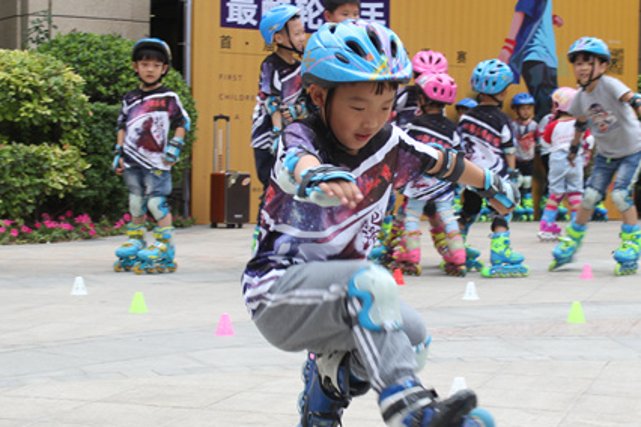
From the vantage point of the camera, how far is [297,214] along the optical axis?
4202mm

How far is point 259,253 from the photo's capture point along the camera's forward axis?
429cm

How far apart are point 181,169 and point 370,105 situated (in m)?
11.1

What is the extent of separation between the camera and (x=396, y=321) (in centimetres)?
384

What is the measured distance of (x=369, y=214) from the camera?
14.0 feet

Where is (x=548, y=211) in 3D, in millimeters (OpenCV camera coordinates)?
(3019, -31, 14558)

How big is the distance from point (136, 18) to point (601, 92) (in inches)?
318

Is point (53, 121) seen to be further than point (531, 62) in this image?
No

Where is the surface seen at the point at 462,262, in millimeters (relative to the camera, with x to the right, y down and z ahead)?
(1371, 471, 10626)

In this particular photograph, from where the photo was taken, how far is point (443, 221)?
10489mm

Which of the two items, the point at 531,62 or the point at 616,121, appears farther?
the point at 531,62

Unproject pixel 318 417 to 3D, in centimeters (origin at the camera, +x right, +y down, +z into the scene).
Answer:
(-1, 82, 444)

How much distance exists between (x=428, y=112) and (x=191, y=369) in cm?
505

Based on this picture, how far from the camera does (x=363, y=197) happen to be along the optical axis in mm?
4207

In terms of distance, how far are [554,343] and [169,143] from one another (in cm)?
472

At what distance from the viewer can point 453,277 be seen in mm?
10619

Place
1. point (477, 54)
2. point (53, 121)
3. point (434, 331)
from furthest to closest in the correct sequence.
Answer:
point (477, 54) → point (53, 121) → point (434, 331)

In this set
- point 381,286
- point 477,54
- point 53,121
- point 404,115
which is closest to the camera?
point 381,286

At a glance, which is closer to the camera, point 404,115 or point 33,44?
point 404,115

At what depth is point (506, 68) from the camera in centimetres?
1088

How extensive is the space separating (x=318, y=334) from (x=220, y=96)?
12.0m

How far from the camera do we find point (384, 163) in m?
4.32

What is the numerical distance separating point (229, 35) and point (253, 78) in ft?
2.33
